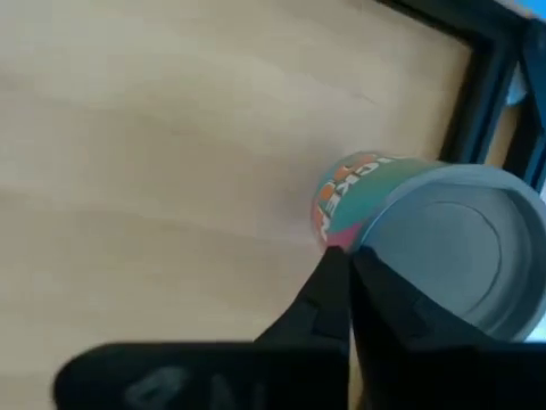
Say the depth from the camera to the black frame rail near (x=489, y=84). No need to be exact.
22 cm.
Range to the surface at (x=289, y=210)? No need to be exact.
22 cm.
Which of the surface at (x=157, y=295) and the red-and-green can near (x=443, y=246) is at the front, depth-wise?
The red-and-green can near (x=443, y=246).
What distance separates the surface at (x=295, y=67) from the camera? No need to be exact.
21 cm.
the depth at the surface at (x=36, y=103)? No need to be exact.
18 cm.
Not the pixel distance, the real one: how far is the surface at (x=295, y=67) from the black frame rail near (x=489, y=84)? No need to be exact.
12 cm.
